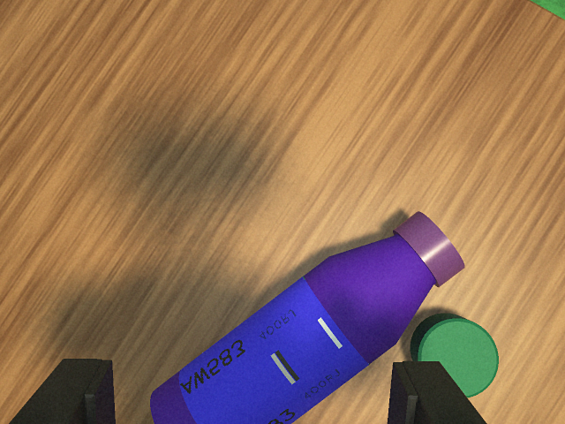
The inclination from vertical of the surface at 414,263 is 72°.
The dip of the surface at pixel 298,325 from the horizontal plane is 22°.
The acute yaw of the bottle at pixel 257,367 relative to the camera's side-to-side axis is 37°.
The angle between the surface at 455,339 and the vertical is 90°.
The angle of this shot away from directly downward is 7°.
